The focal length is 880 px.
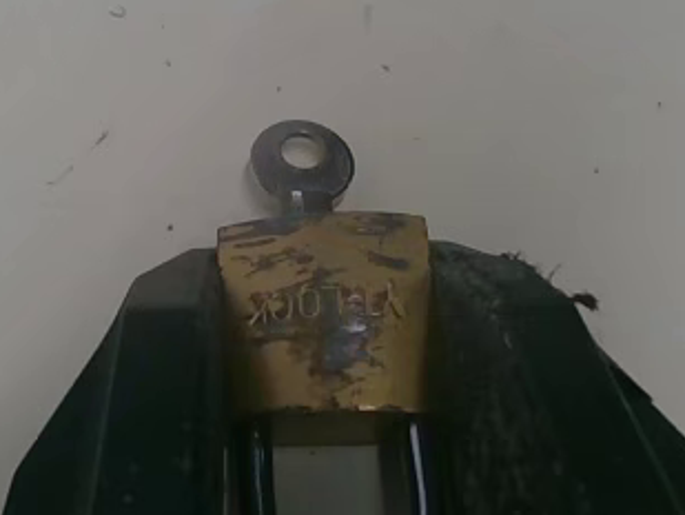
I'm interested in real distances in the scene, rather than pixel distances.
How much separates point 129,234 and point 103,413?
0.127ft

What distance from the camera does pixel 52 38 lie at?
113 mm

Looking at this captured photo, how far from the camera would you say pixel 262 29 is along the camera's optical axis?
11.7cm

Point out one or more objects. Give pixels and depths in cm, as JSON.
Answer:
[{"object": "key", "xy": [300, 158], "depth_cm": 10.9}, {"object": "brass padlock", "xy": [322, 314], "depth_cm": 9.0}]

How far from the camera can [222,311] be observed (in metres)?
0.09

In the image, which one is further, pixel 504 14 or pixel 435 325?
pixel 504 14

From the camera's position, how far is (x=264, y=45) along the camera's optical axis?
0.379ft

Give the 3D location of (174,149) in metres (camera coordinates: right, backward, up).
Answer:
(-0.021, -0.108, 0.013)

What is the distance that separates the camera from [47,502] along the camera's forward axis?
0.06 metres

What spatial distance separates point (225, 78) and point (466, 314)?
49 mm

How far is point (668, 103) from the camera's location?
115mm

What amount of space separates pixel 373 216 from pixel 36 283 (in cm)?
3.9

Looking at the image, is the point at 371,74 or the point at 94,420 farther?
the point at 371,74

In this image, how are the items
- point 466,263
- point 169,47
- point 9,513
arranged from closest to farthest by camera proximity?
point 9,513
point 466,263
point 169,47

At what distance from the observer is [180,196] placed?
0.10 meters

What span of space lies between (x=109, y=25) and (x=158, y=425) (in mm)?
69

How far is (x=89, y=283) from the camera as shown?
0.10 meters

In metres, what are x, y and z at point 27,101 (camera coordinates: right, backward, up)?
(-0.041, -0.109, 0.020)
